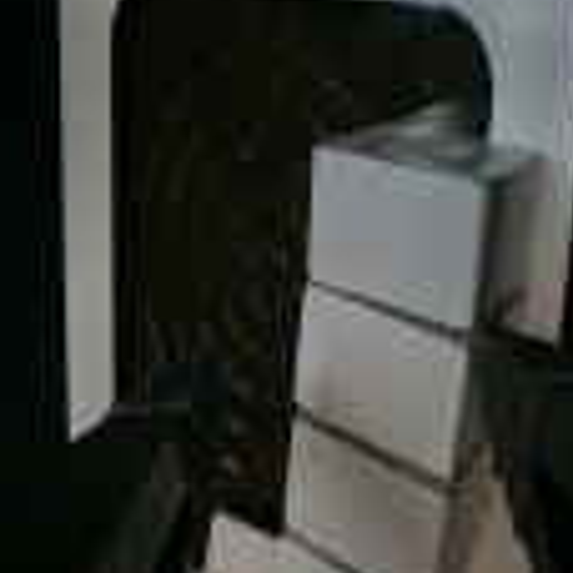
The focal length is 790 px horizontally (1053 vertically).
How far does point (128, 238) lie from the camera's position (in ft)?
0.84

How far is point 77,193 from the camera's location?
26.0 centimetres

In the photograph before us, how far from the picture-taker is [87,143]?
25.4 cm

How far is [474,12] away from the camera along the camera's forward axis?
0.598 feet

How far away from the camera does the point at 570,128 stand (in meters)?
0.17

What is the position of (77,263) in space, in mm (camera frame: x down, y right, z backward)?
(-6, -69, -265)

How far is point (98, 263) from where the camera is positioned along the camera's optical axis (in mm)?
260

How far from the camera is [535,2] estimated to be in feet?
0.57

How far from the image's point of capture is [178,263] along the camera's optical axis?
246mm

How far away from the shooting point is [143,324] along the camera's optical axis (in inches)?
10.13
